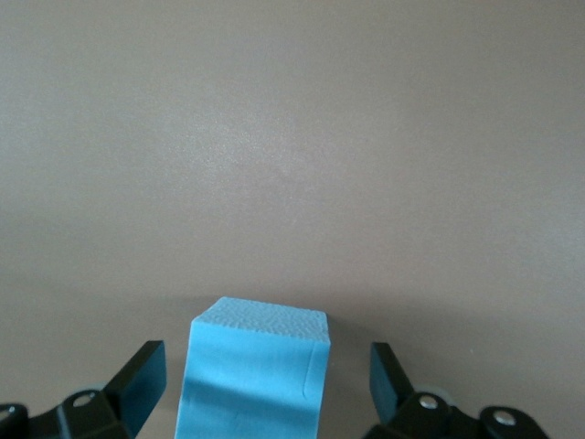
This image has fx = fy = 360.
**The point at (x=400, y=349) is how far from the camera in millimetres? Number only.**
198

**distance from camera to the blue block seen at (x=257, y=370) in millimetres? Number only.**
142

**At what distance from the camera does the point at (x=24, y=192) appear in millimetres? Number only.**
213

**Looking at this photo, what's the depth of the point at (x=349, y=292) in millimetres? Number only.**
201

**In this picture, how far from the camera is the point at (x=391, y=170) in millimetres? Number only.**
202

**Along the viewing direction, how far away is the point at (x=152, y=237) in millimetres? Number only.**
208

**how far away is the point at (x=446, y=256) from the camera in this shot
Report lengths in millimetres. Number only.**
199

